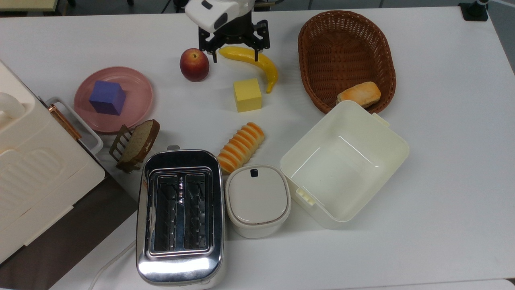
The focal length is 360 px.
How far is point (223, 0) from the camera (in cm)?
60.6
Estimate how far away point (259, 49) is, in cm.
77.3
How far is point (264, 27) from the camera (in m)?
0.72
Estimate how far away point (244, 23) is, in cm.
67.9
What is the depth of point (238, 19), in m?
0.66
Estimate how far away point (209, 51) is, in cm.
77.0
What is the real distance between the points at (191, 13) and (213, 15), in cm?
4.0
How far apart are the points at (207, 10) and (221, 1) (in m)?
0.03
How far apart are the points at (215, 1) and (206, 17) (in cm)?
3.2
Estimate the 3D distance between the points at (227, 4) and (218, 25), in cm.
3.8
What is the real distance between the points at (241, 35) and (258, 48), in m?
0.06
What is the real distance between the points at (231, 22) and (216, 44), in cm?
9.2
